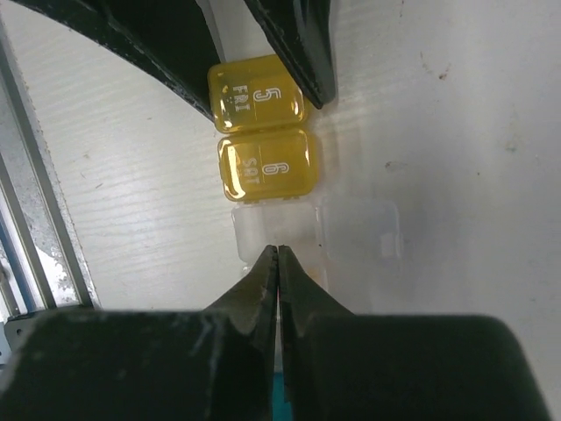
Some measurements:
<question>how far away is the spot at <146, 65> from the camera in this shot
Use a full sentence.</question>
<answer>The picture puts the spot at <146, 65> at a depth of 12.4 cm.</answer>
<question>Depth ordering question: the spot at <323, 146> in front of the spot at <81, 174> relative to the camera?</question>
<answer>yes</answer>
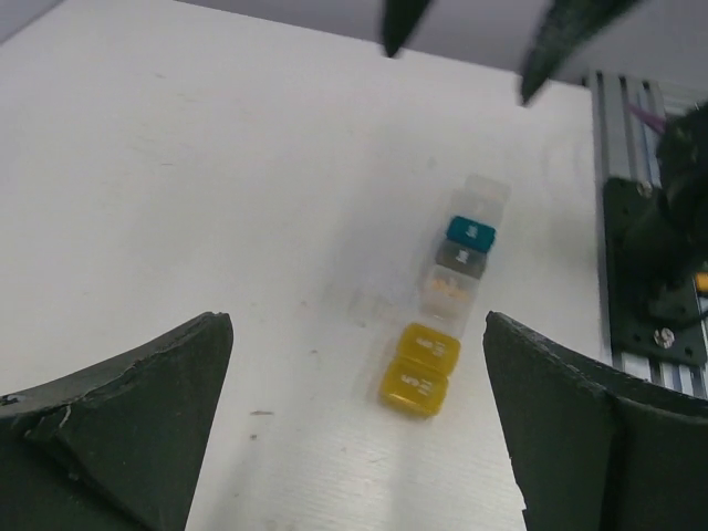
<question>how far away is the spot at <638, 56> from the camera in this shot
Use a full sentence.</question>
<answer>The picture puts the spot at <638, 56> at a depth of 54.0 cm.</answer>
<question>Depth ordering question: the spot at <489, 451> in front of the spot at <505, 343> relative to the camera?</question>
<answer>no</answer>
